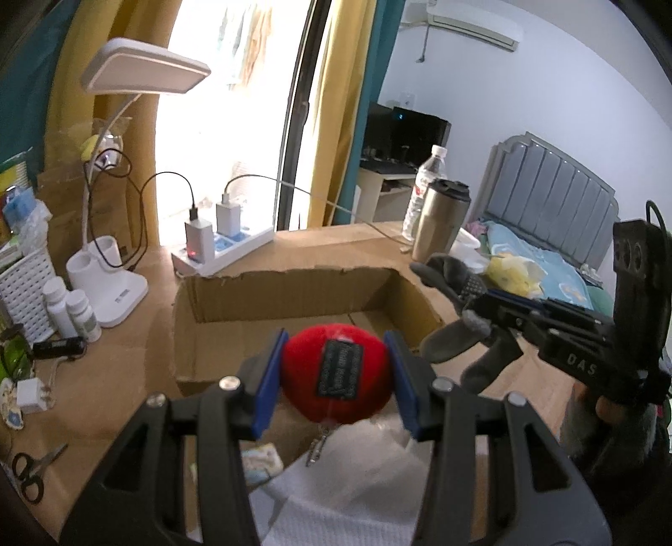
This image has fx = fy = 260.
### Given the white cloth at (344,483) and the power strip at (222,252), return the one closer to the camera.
white cloth

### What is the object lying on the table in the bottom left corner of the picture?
A pair of scissors

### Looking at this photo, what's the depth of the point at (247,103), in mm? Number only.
1298

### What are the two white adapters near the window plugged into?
A white power strip

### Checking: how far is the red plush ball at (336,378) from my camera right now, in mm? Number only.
92

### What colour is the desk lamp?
The desk lamp is white.

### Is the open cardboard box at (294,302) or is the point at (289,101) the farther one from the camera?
point at (289,101)

